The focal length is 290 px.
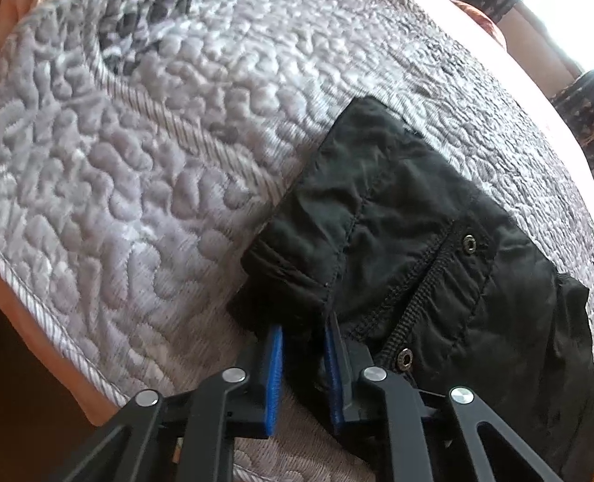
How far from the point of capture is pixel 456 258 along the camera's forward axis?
0.15m

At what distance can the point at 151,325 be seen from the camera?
5.08 inches

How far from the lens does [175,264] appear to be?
0.14 meters

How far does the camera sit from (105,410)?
10.9 cm

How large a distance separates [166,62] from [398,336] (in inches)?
9.66

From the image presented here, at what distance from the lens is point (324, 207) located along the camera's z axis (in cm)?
13.5

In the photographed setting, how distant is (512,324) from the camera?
0.16 metres

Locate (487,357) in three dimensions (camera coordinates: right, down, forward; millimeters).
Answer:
(124, 76, 145)

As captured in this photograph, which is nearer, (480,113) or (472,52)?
(480,113)

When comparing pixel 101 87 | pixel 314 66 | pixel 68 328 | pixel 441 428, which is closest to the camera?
pixel 441 428

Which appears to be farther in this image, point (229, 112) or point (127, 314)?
point (229, 112)

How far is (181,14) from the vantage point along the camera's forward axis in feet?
0.64

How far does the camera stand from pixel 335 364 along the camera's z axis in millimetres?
84

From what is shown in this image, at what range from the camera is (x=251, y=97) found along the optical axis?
0.19m

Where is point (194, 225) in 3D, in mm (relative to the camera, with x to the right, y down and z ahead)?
(-58, -9, 155)

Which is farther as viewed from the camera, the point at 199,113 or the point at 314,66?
the point at 314,66

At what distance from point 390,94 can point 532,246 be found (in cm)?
19.5

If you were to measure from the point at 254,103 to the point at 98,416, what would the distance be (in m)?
0.23

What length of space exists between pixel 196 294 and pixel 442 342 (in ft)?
0.46

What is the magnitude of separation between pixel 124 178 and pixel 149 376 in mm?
116

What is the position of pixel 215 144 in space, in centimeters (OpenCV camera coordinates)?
(-5.3, -6.3, 17.4)

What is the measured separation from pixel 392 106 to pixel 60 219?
281 millimetres

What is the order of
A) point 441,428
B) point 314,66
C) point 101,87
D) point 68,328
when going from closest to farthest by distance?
point 441,428 < point 68,328 < point 101,87 < point 314,66
